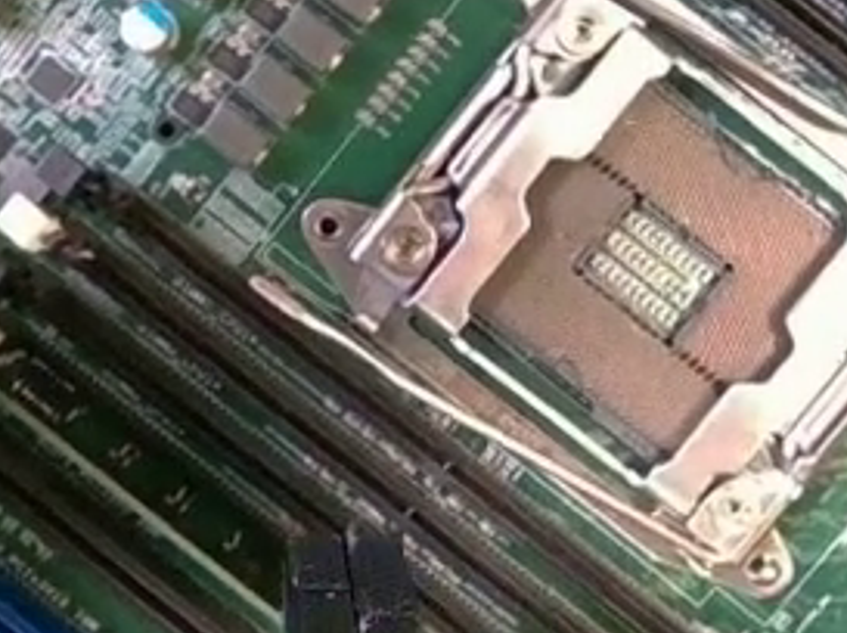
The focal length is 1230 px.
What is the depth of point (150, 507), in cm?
20.7
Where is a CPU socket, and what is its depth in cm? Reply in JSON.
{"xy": [662, 283], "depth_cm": 20.5}
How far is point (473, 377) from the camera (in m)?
0.208
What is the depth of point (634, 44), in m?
0.197
